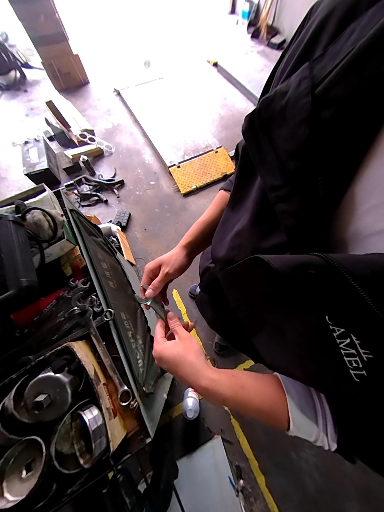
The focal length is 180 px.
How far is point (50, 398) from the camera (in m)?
0.284
